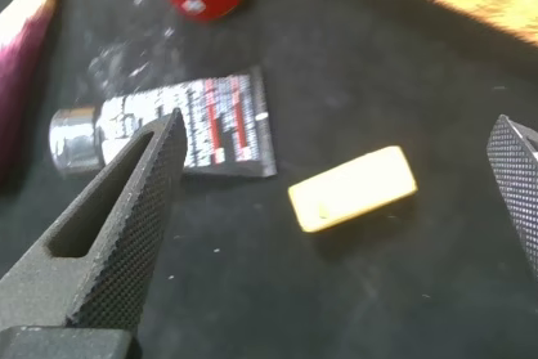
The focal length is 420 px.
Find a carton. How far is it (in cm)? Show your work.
Position in the image: (352, 185)
Endpoints: (295, 212), (408, 166)
Apparent span = sqrt((408 - 295)^2 + (212 - 166)^2) = 122 px
True span ≈ 6.6 cm
Distance = focal length * true span / apparent span = 420 * 6.6 / 122 = 22.7 cm
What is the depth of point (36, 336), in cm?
6.3
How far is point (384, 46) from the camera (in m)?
0.275
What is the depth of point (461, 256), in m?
0.242
